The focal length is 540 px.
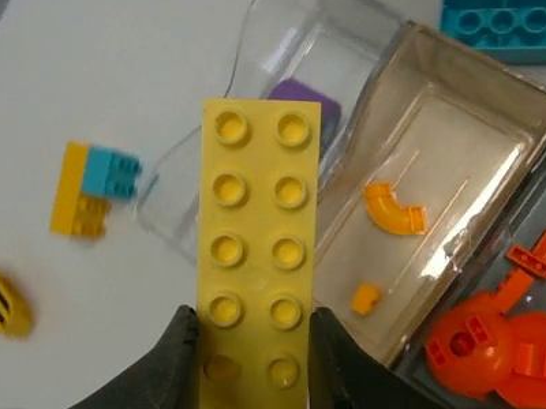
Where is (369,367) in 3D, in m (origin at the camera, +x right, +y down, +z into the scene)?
(0.018, 0.030, 0.098)

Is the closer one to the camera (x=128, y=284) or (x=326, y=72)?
(x=326, y=72)

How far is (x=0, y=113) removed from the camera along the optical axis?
42.6 cm

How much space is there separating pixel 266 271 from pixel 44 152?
327mm

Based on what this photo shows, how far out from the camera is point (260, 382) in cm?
13.1

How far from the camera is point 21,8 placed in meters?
0.431

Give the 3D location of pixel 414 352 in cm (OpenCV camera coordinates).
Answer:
(7.8, 8.2, 29.4)

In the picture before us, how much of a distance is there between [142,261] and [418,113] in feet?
0.663

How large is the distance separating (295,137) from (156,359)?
0.065 meters

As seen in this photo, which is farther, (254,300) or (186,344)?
(254,300)

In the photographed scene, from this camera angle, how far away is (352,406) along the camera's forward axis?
79mm

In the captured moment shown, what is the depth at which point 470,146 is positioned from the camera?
11.81 inches

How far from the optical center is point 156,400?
3.22 inches

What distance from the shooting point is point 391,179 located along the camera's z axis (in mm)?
312

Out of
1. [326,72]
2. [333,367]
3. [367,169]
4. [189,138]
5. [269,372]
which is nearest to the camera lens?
[333,367]

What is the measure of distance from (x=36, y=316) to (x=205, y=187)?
313 millimetres

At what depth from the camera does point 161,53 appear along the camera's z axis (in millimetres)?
379
